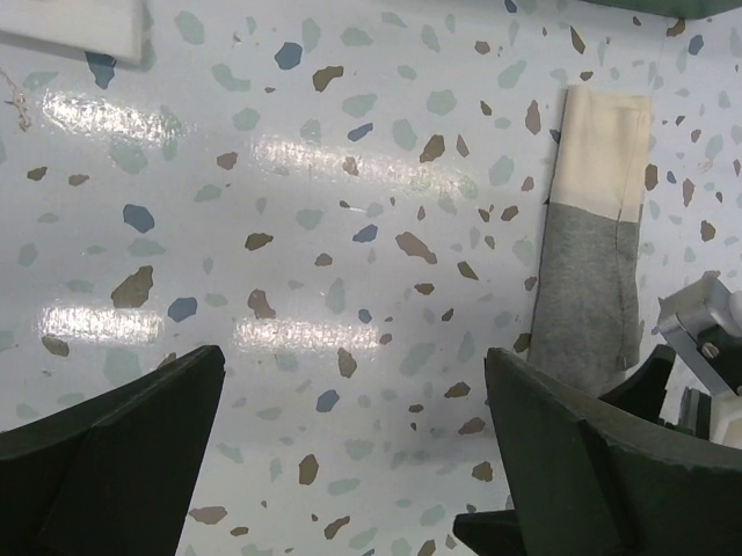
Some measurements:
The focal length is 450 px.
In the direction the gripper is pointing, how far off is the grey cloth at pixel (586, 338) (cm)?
About 11 centimetres.

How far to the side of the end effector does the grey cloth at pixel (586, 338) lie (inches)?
6 inches to the right.

